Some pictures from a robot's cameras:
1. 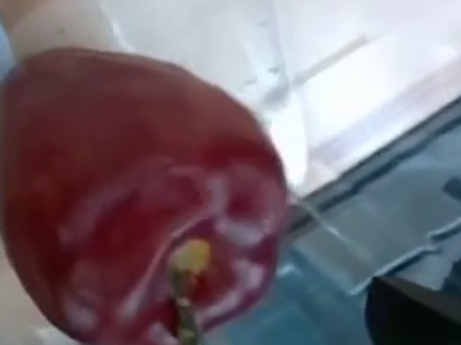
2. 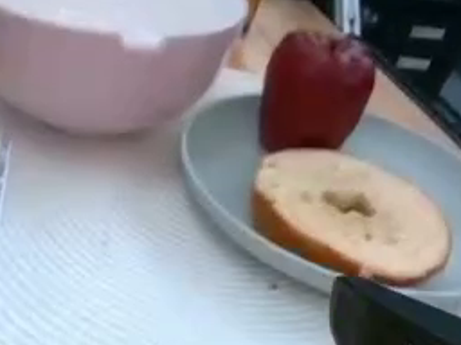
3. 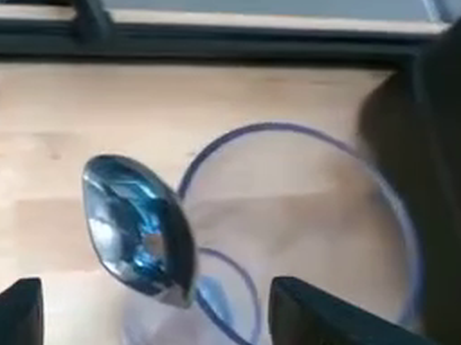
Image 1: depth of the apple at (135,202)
4.1 inches
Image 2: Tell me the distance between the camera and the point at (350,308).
4.2 inches
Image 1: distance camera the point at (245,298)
5.0 inches
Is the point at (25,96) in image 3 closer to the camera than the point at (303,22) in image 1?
no
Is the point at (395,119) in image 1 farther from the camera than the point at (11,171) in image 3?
no
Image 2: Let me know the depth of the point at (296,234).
12.1 inches
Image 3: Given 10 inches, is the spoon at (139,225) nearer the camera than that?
yes
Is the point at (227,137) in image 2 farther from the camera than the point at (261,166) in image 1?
yes
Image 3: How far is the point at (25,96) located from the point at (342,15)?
59.7 inches
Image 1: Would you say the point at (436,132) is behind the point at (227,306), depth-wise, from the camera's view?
yes
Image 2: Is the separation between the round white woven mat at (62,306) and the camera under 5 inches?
no
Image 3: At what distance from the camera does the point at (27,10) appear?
14.5 inches
